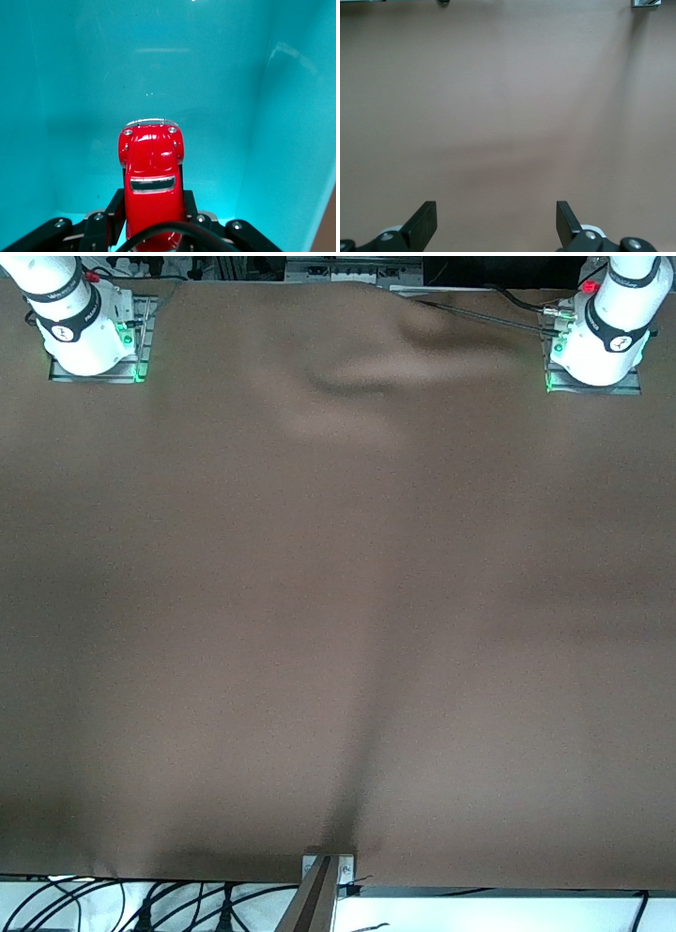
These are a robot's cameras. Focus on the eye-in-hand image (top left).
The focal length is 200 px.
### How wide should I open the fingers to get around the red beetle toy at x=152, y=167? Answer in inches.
Approximately 1.5 in.

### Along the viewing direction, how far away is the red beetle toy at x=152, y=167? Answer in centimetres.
Depth: 12.6 cm.

